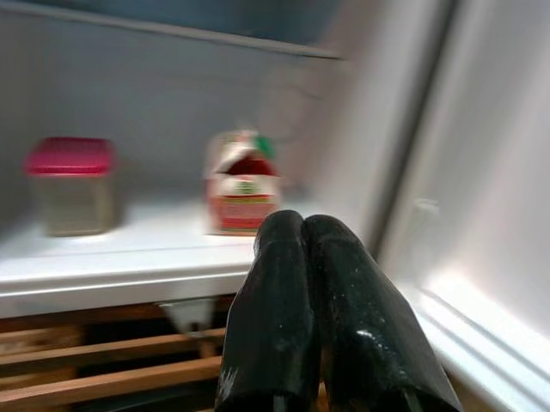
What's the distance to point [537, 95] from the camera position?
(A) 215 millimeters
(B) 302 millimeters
A
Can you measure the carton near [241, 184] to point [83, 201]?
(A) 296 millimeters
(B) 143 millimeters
B
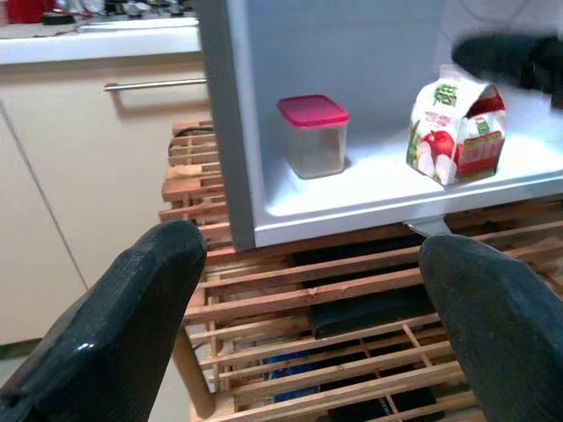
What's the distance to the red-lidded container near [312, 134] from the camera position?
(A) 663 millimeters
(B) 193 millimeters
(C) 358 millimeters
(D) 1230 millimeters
C
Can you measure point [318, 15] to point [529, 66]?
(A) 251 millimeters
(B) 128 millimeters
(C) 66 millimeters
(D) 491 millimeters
A
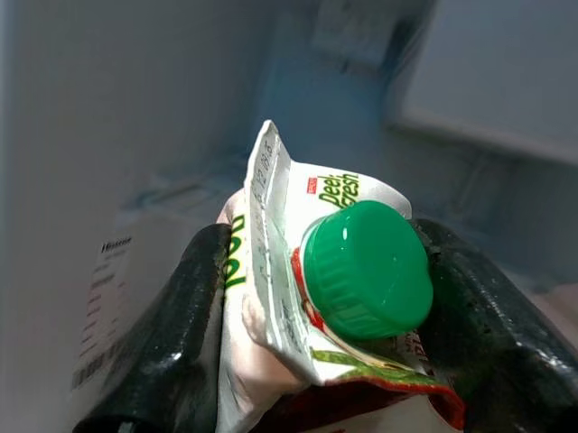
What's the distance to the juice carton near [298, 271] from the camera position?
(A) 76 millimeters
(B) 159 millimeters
A
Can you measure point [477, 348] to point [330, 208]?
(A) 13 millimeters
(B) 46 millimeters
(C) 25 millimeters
B
